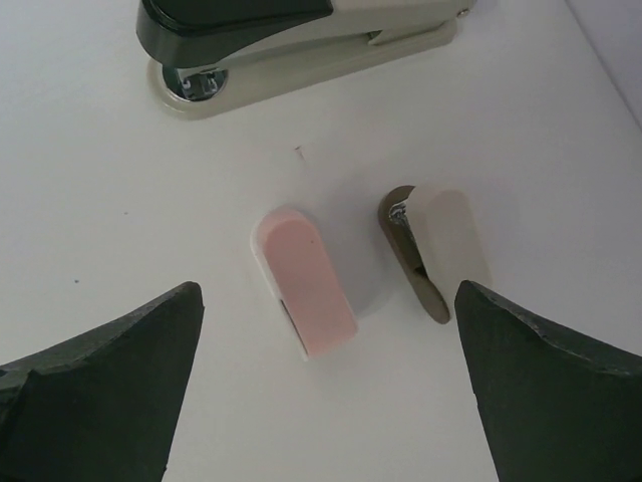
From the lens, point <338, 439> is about 0.202m away.
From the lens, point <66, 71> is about 0.192m away.
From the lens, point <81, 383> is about 0.078m away.
